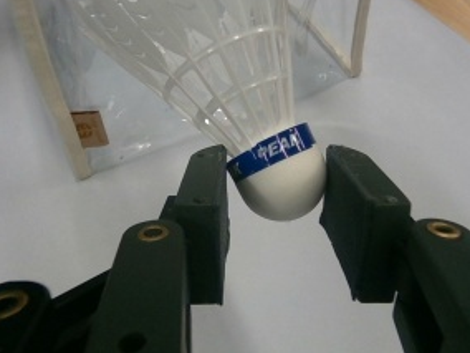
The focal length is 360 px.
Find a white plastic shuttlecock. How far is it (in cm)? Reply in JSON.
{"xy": [194, 37], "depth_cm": 9.5}
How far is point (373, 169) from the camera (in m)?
0.092
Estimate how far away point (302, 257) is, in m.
0.236
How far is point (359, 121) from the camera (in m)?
0.293
